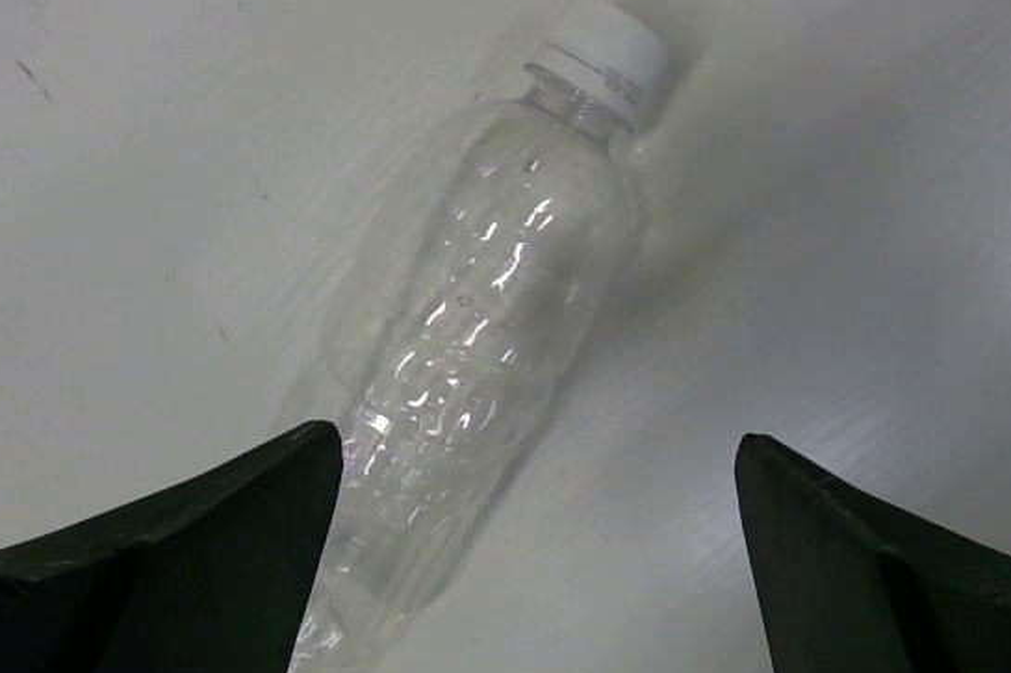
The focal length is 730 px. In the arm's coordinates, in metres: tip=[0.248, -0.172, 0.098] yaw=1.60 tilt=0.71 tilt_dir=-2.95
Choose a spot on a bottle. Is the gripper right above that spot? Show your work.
Bottle: at (455, 329)
Spot straight below the gripper: (584, 367)
Gap right in the image ≈ -0.041 m
Gap up in the image ≈ 0.012 m
Image right, in the arm's axes = (cos(yaw), sin(yaw)) = (cos(1.60), sin(1.60)) = (-0.029, 1.000)
Image up, in the arm's axes = (-sin(yaw), cos(yaw)) = (-1.000, -0.029)
Move = gap right * image right + gap up * image up = -0.041 * (-0.029, 1.000) + 0.012 * (-1.000, -0.029) = (-0.011, -0.041) m
Target = tip + move = (0.248, -0.172) + (-0.011, -0.041) = (0.237, -0.213) m
Length of the move = sqrt((-0.011)^2 + (-0.041)^2) = 0.042 m
Lined up (within 0.02 m)? 0.042 >= 0.02, so no
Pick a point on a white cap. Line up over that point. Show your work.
White cap: at (603, 50)
Spot straight below the gripper: (584, 367)
Gap right in the image ≈ 0.010 m
Gap up in the image ≈ 0.086 m
Image right, in the arm's axes = (cos(yaw), sin(yaw)) = (cos(1.60), sin(1.60)) = (-0.029, 1.000)
Image up, in the arm's axes = (-sin(yaw), cos(yaw)) = (-1.000, -0.029)
Move = gap right * image right + gap up * image up = 0.010 * (-0.029, 1.000) + 0.086 * (-1.000, -0.029) = (-0.086, 0.008) m
Target = tip + move = (0.248, -0.172) + (-0.086, 0.008) = (0.162, -0.164) m
Length of the move = sqrt((-0.086)^2 + 0.008^2) = 0.086 m
Lined up already (within 0.02 m)? 0.086 >= 0.02, so no
